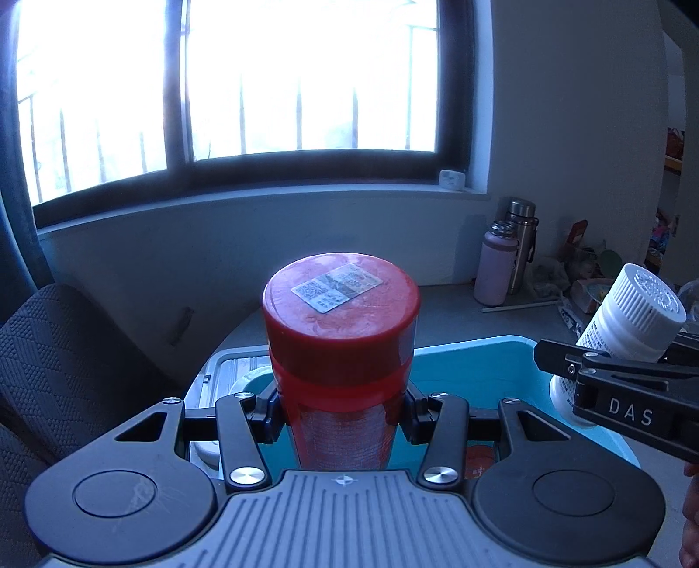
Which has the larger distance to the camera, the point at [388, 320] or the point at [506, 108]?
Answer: point at [506, 108]
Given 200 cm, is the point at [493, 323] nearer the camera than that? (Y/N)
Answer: Y
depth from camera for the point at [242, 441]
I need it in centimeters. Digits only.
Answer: 7.5
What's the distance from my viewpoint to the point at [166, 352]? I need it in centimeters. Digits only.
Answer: 82.5
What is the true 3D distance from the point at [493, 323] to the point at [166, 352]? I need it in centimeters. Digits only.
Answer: 85.1
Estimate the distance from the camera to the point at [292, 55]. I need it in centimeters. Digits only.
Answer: 66.3
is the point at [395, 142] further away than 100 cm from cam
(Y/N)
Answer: N
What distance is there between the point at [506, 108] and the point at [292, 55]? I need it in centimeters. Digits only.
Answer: 54.8
